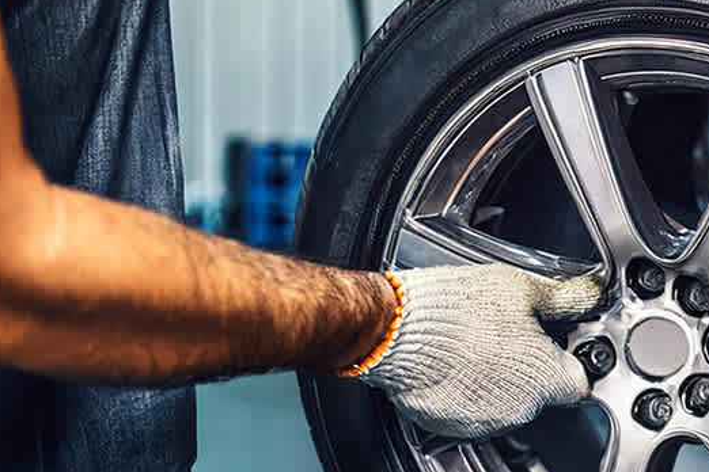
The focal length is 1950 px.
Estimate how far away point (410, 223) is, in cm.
154.4
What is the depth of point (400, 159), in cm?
154.3
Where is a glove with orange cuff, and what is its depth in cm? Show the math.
Location: (478, 347)
Endpoints: (342, 375), (598, 301)
Apparent span = sqrt((598 - 342)**2 + (375 - 301)**2) = 266 px
Real span ~ 20.1 cm
Depth = focal length * real span / apparent span = 1950 * 20.1 / 266 = 147.3 cm
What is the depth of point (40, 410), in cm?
156.8
